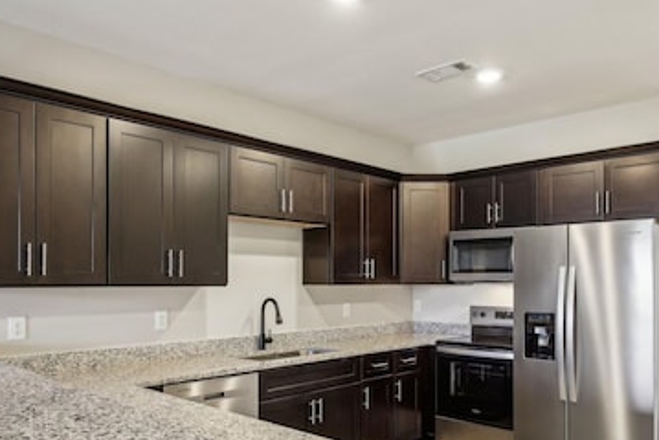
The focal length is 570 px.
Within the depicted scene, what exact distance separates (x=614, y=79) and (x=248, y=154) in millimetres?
2439

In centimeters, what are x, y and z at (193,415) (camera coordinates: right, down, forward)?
(-47, 68, 194)

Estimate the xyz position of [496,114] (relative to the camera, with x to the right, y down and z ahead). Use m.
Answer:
(1.34, -0.83, 4.59)

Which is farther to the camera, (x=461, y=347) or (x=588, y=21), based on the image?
(x=461, y=347)

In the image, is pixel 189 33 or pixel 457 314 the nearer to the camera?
pixel 189 33

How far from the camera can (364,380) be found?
4.03m

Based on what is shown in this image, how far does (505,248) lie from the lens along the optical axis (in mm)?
4555

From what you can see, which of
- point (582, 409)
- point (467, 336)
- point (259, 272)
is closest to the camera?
point (582, 409)

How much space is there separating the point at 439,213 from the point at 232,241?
1845 mm

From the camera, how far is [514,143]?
16.1ft

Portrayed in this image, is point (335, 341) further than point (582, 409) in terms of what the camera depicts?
Yes

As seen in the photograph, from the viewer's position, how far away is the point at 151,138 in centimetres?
329

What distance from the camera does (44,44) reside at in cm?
321

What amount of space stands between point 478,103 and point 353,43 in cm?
144

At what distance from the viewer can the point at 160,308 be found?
357 centimetres

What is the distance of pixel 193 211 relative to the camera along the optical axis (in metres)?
3.43

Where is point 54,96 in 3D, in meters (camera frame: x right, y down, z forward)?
(-1.34, -0.59, 2.92)

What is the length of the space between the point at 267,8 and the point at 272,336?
230 centimetres

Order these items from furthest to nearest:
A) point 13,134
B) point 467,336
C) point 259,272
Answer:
point 467,336 → point 259,272 → point 13,134

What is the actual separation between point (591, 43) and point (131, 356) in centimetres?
318

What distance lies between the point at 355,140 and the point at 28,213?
9.46ft

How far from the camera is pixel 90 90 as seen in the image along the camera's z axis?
3.38 m

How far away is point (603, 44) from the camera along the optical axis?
3.22 meters
